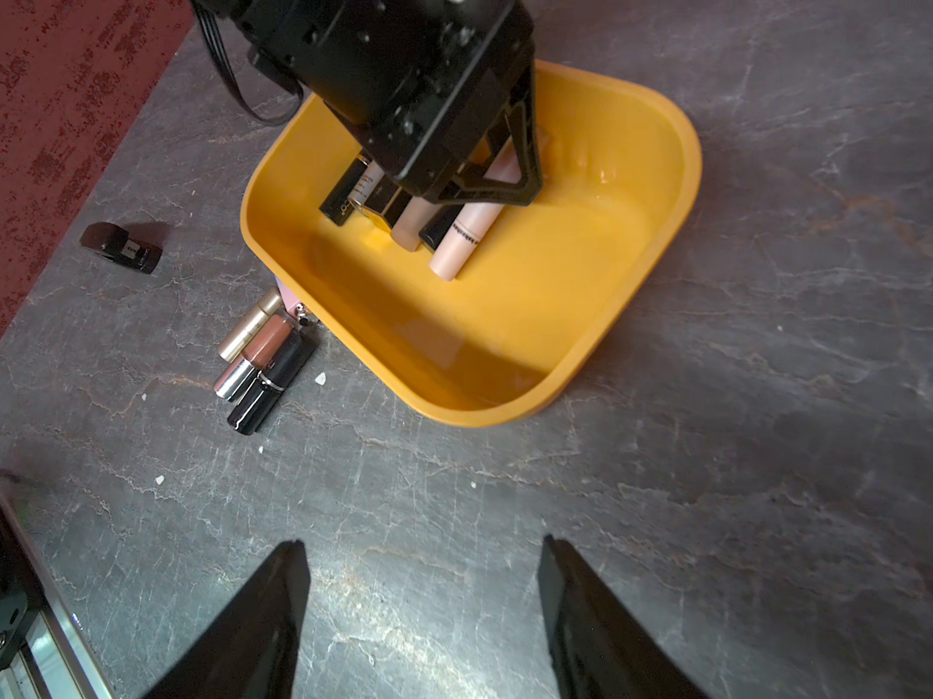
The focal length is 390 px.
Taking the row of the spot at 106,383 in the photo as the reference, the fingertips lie below it.
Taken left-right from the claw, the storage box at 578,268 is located 9 cm to the right.
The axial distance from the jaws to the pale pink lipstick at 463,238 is 17 cm.
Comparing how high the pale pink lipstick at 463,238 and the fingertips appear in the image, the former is higher.
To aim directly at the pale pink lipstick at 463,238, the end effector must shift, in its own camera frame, up.
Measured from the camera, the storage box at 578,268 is 22 cm away.
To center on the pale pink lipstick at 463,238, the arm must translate right.
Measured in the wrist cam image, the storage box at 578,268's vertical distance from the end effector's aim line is 2 cm up.
